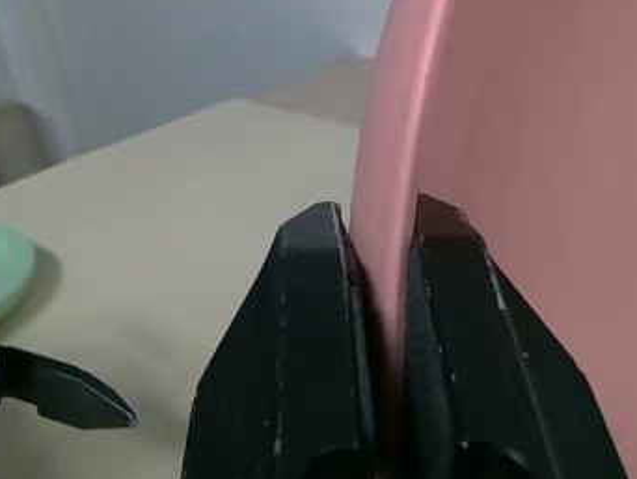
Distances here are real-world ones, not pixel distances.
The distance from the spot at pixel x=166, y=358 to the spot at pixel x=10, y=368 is 0.137 meters.
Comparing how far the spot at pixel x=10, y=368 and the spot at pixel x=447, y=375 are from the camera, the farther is the spot at pixel x=10, y=368.
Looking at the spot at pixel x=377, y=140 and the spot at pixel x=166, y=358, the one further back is the spot at pixel x=166, y=358.
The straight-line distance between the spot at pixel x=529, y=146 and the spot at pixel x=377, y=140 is 0.060 meters.
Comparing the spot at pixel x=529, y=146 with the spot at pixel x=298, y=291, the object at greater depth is the spot at pixel x=529, y=146.
